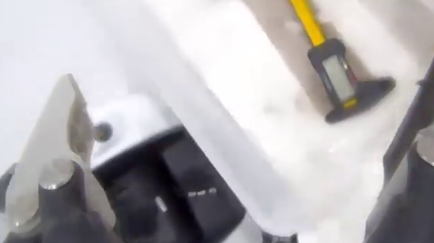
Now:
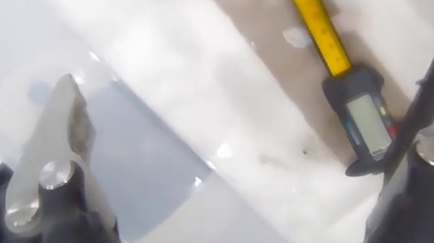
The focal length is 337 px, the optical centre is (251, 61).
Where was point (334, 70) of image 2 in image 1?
[315, 43]
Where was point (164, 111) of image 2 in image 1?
[206, 73]
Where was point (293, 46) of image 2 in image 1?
[290, 30]
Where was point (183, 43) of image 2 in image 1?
[223, 29]
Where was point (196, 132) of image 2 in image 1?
[224, 88]
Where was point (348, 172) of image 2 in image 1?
[327, 119]
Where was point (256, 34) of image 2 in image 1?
[268, 24]
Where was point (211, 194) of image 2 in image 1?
[229, 137]
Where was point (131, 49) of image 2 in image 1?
[192, 33]
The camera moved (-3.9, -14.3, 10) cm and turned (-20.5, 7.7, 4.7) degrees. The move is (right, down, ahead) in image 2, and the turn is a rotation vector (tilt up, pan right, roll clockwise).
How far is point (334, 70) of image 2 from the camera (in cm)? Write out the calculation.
In image 1: (315, 43)
Lens distortion: small
Without the rotation = (315, 43) rotated by (20.5, -7.7, -4.7) degrees = (265, -88)
Shift in y = -88 - 70 = -158 px
Pixels from centre = -88 - 61 = -149 px
Depth = (focal length * move down - pixels from centre * move ahead) / shift = (337 * (-14.3) - (-149) * 10) / (-158) = (-4819.1 - (-1490)) / (-158) = -3329.1 / (-158) = 21.1 cm
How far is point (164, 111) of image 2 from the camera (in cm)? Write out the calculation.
In image 1: (206, 73)
Lens distortion: small
Without the rotation = (206, 73) rotated by (20.5, -7.7, -4.7) degrees = (151, -47)
Shift in y = -47 - 111 = -158 px
Pixels from centre = -47 - 61 = -108 px
Depth = (focal length * move down - pixels from centre * move ahead) / shift = (337 * (-14.3) - (-108) * 10) / (-158) = (-4819.1 - (-1080)) / (-158) = -3739.1 / (-158) = 23.7 cm
